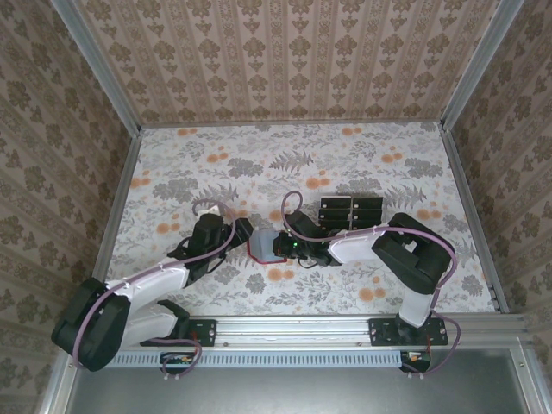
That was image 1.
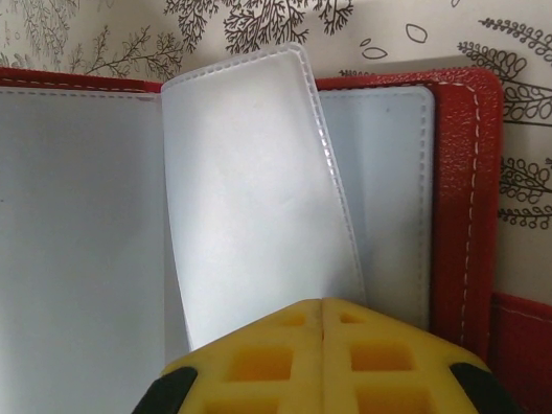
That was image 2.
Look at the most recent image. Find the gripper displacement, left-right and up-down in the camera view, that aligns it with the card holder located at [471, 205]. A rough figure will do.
0.03 m to the right, 0.03 m up

